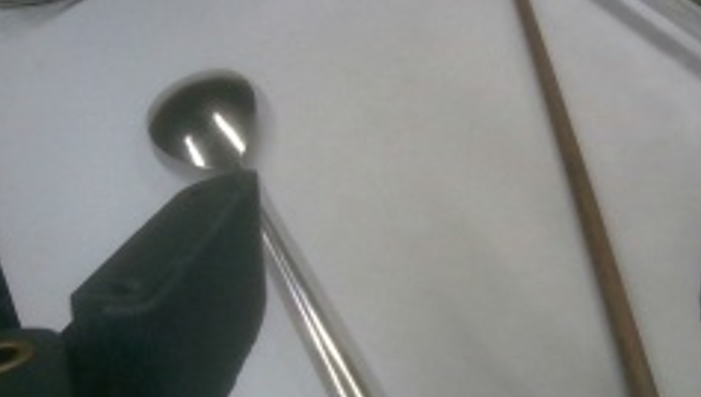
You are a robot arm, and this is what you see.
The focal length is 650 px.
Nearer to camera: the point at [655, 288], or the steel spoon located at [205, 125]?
the point at [655, 288]
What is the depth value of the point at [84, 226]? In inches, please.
8.4 inches
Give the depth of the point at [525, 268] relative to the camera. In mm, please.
179 millimeters
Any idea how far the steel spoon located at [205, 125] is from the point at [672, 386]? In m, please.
0.163 meters
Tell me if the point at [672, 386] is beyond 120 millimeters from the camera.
yes
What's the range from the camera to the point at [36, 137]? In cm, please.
23.7 centimeters
